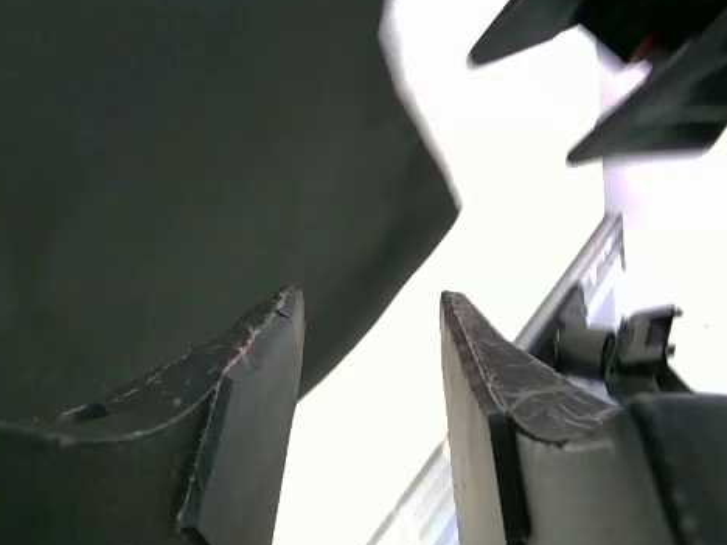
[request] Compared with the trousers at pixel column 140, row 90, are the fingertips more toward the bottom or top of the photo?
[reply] Bottom
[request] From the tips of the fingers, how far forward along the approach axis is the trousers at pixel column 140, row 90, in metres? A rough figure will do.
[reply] 0.14 metres
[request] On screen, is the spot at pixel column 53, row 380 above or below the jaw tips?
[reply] Below
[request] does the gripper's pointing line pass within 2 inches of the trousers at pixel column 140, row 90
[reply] No
